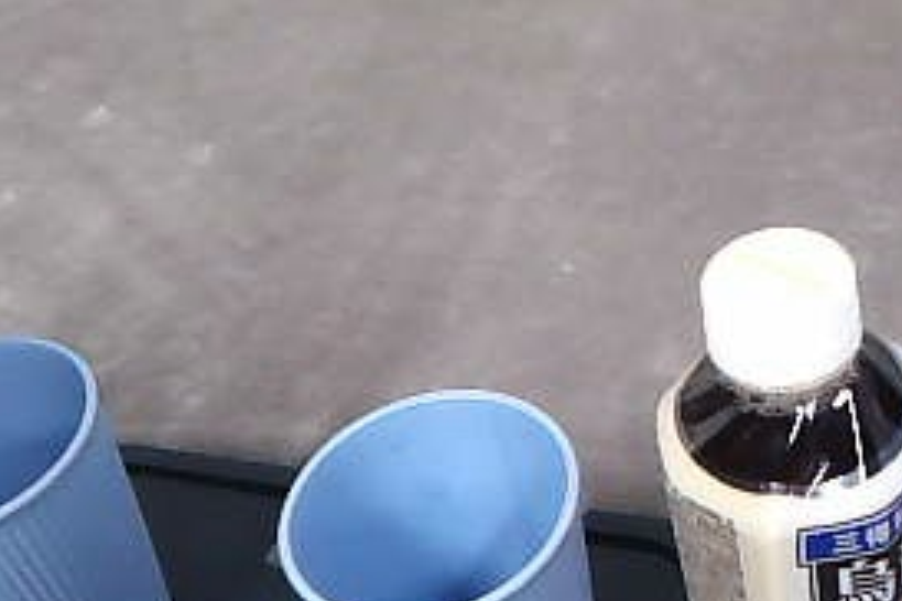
The cap @ (774, 288) is roughly 2.9 centimeters across.
As far as I can tell, the bottle @ (804, 437) is 29.7 centimeters from the camera.
The camera depth at the cap @ (774, 288) is 29.0 centimeters.
